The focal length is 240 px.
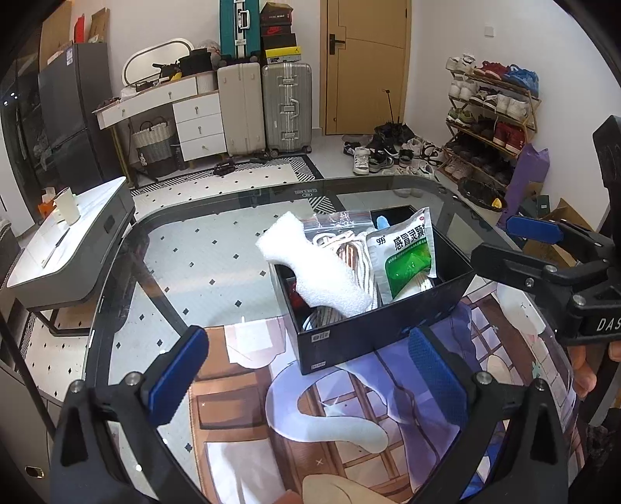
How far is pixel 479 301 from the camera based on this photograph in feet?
0.801

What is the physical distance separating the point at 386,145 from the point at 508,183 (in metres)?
0.986

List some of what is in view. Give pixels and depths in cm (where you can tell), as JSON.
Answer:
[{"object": "white foam sheet", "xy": [314, 267], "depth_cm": 16.4}, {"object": "tan door", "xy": [365, 65], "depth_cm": 165.2}, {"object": "illustrated desk mat", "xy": [349, 426], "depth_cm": 15.8}, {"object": "open black box", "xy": [372, 330], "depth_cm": 17.5}, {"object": "crowded shoe rack", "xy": [493, 116]}, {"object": "glass-topped table", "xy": [186, 271]}]

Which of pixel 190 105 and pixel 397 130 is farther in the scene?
pixel 397 130

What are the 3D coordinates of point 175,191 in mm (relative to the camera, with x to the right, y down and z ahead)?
(-896, -444, 1368)

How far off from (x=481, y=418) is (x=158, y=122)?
2.140 metres

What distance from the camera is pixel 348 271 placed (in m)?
0.169

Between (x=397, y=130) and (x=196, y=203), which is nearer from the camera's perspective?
(x=196, y=203)

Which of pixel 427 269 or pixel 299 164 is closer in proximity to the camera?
pixel 427 269

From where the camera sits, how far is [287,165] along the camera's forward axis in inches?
61.72

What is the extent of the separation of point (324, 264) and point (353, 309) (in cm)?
3.8

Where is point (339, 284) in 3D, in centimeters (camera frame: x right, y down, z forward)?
(2.1, 1.8, 16.3)

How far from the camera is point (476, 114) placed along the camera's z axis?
3.799 ft

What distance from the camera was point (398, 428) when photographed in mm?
153

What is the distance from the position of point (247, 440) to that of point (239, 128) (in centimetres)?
177.1

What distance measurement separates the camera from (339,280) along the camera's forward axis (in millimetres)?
164

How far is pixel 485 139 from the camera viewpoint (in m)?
1.072

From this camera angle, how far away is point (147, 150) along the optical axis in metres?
1.399
